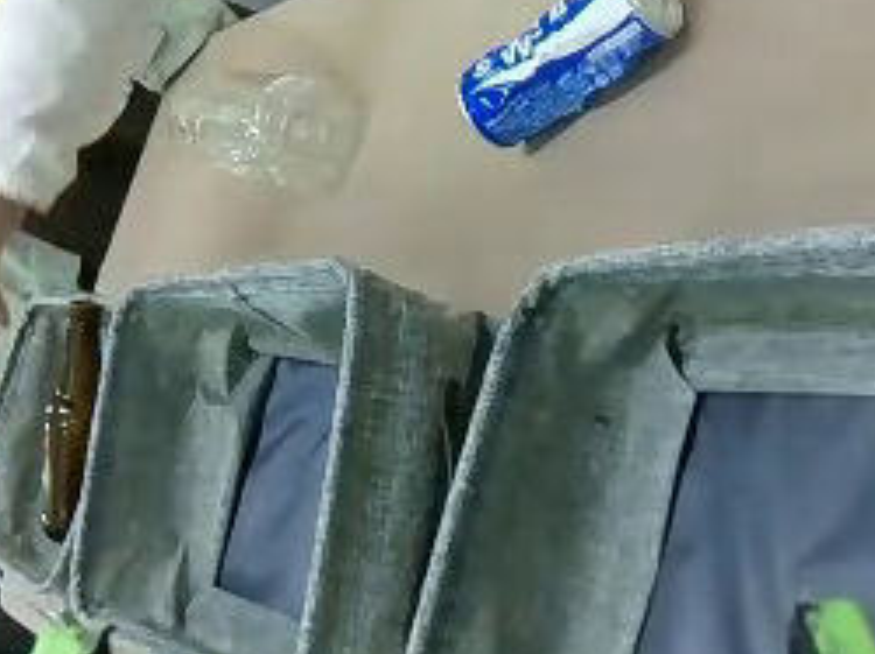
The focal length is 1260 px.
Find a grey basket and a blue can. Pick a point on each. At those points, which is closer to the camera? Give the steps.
Grey basket: pixel (533, 624), depth ≈ 52.0 cm
Blue can: pixel (617, 19), depth ≈ 61.3 cm
Depths: 52.0 < 61.3
Closer to the camera: grey basket
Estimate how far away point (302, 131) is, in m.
0.96
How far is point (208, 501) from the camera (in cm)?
82.6
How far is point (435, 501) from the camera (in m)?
0.59
